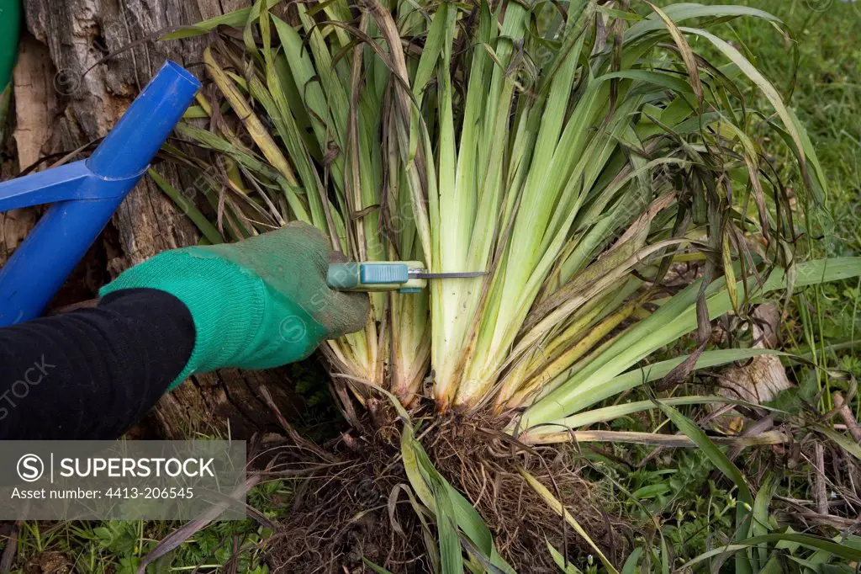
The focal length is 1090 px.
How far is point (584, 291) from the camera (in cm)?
78.3
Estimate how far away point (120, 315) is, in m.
0.644
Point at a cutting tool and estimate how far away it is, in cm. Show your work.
Pixel: (387, 277)
Opposite edges: (326, 279), (487, 272)
Size in pixels = √((487 - 326)² + (279 - 272)²) = 161 px
Actual size ≈ 10.8 cm
Distance from the camera = focal length × actual size / size in pixels = 1090 × 10.8 / 161 = 73.1 cm
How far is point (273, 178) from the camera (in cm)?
80.9
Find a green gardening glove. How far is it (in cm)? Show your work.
Pixel: (254, 297)
Opposite edges: (102, 292), (367, 302)
Size in pixels = √((367 - 102)² + (302 - 292)²) = 265 px
Actual size ≈ 17.4 cm
Distance from the camera = focal length × actual size / size in pixels = 1090 × 17.4 / 265 = 71.6 cm
